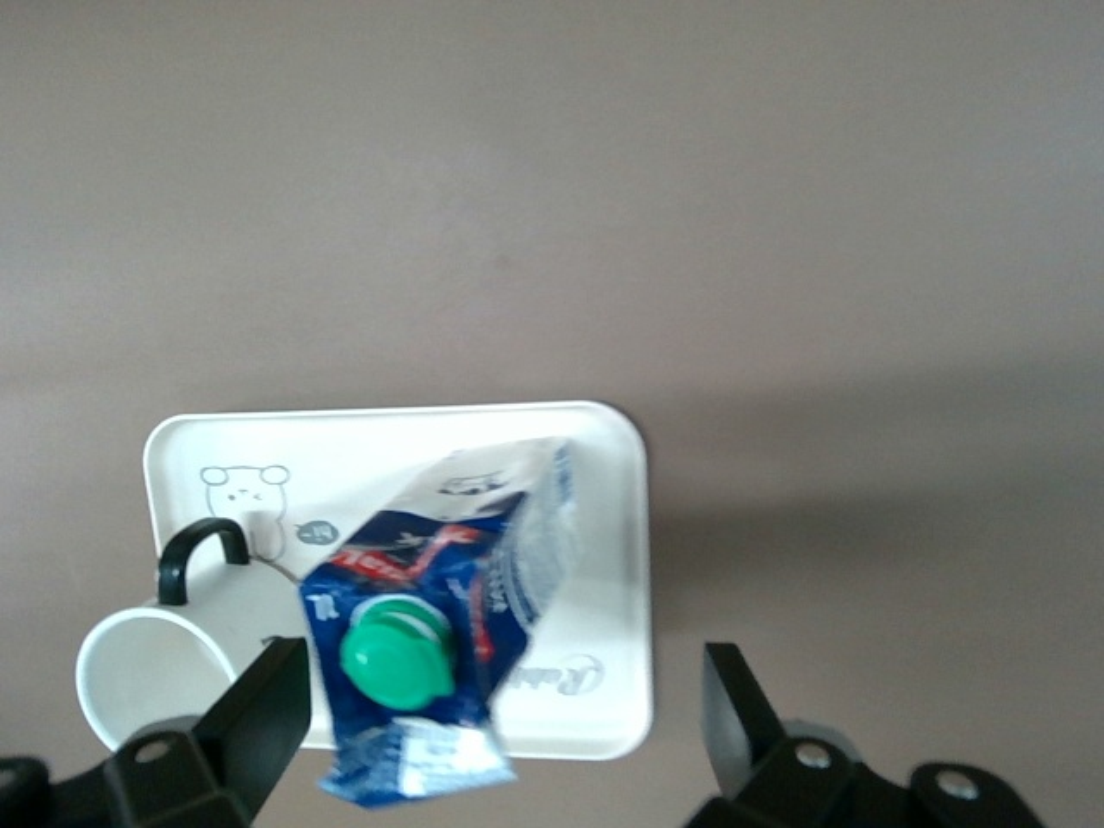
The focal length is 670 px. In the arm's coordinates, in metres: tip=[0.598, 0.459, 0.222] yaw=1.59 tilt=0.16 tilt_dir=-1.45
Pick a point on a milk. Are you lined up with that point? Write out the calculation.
Milk: pixel (439, 604)
Going straight down, the gripper lands at: (594, 469)
Gap right in the image ≈ -0.022 m
Gap up in the image ≈ 0.008 m, ignoring height (the point only appears below the landing spot because of the viewpoint)
Image right, in the arm's axes = (cos(yaw), sin(yaw)) = (cos(1.59), sin(1.59)) = (-0.019, 1.000)
Image up, in the arm's axes = (-sin(yaw), cos(yaw)) = (-1.000, -0.019)
Move = gap right × image right + gap up × image up = -0.022 × (-0.019, 1.000) + 0.008 × (-1.000, -0.019) = (-0.008, -0.022) m
Goal = tip + move = (0.598, 0.459) + (-0.008, -0.022) = (0.590, 0.437) m
Distance to move = √((-0.008)² + (-0.022)²) = 0.023 m
Lined up (within 0.02 m)? 0.023 ≥ 0.02, so no
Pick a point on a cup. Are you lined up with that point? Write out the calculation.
Cup: pixel (152, 675)
Going straight down, the gripper lands at: (594, 469)
Gap right in the image ≈ -0.264 m
Gap up in the image ≈ -0.125 m
Image right, in the arm's axes = (cos(yaw), sin(yaw)) = (cos(1.59), sin(1.59)) = (-0.019, 1.000)
Image up, in the arm's axes = (-sin(yaw), cos(yaw)) = (-1.000, -0.019)
Move = gap right × image right + gap up × image up = -0.264 × (-0.019, 1.000) + (-0.125) × (-1.000, -0.019) = (0.130, -0.262) m
Goal = tip + move = (0.598, 0.459) + (0.130, -0.262) = (0.728, 0.197) m
Distance to move = √(0.130² + (-0.262)²) = 0.292 m
Lined up (within 0.02 m)? 0.292 ≥ 0.02, so no
